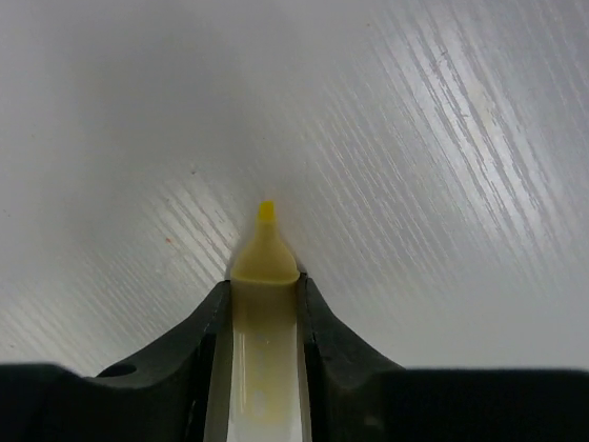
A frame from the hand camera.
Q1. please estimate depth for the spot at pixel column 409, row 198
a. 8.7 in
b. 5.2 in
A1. b.

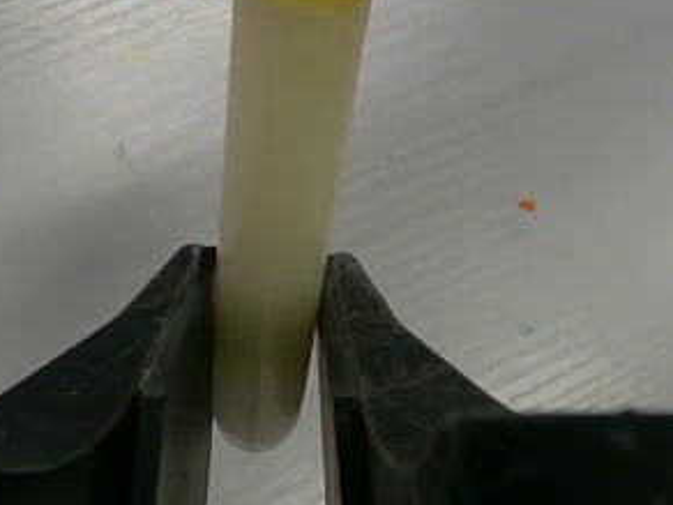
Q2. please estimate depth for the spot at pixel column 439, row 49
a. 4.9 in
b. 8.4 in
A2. b.

